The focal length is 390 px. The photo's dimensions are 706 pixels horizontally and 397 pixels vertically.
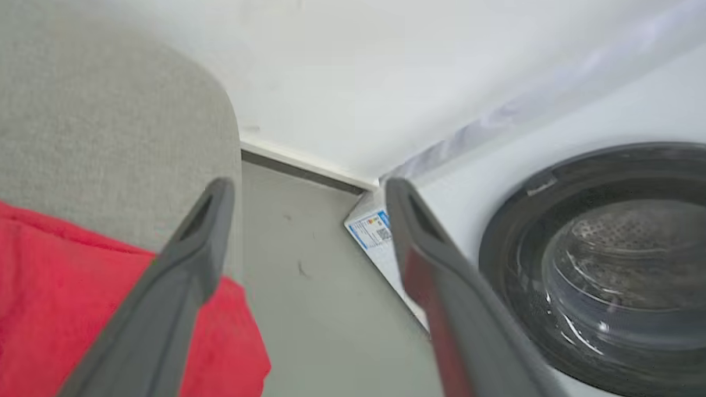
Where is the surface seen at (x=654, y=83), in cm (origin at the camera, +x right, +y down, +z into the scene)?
(39.7, -15.2, 53.3)

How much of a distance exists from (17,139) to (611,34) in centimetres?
74.1

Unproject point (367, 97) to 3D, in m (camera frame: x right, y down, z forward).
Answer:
(0.024, -0.178, 0.670)

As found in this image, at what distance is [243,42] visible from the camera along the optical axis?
53.7 centimetres

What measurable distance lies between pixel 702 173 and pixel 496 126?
0.897ft

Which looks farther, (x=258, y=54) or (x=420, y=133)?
(x=420, y=133)

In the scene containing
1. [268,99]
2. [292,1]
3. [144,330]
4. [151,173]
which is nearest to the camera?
[144,330]

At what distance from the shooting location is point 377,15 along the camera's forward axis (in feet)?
1.73

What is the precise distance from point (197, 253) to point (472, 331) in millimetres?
55

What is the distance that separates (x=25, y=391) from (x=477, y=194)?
69.7 cm

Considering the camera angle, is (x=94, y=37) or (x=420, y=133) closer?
(x=94, y=37)

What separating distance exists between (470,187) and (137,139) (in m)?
0.59

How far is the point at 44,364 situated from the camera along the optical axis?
0.509ft

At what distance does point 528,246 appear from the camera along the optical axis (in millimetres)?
713

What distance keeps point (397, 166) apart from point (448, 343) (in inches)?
30.40

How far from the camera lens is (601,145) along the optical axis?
1.996 feet

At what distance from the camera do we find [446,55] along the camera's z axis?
1.981 feet

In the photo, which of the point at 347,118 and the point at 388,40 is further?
the point at 347,118

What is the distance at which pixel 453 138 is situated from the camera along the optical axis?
2.453 ft

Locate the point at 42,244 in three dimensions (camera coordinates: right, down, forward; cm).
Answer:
(-15.9, 2.5, 17.8)

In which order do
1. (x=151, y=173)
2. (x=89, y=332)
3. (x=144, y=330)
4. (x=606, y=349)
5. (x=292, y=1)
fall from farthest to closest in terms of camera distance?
(x=606, y=349) > (x=292, y=1) > (x=151, y=173) > (x=89, y=332) > (x=144, y=330)

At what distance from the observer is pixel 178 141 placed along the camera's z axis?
307 mm

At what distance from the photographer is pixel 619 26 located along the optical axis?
1.915 feet
